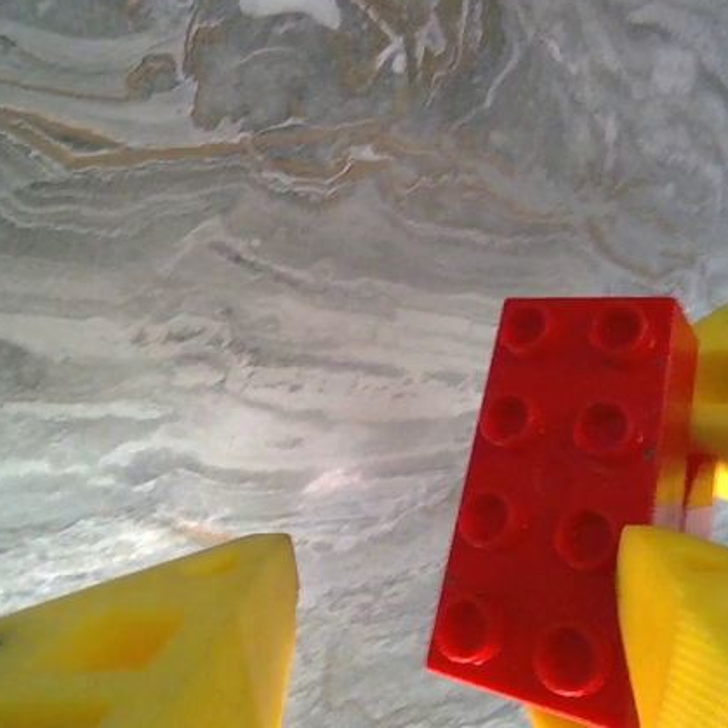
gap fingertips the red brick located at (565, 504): 2.0 centimeters.
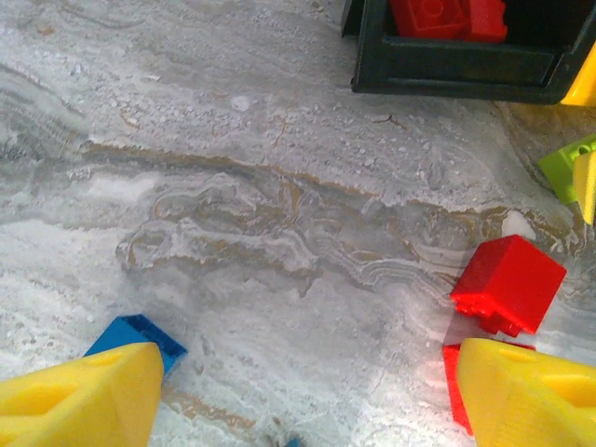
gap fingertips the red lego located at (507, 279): 12.9 centimeters.
